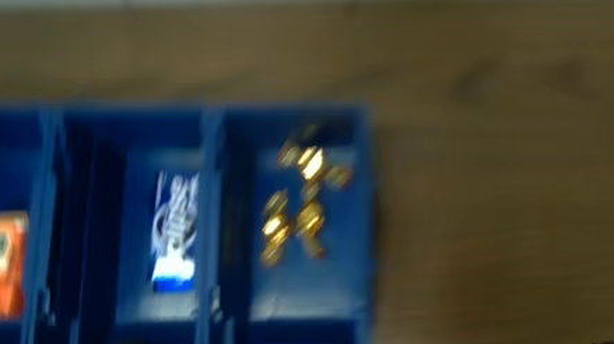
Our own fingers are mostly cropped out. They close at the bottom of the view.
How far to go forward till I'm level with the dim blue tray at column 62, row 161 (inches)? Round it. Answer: Approximately 7 inches.
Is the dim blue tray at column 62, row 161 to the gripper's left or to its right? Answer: Left.
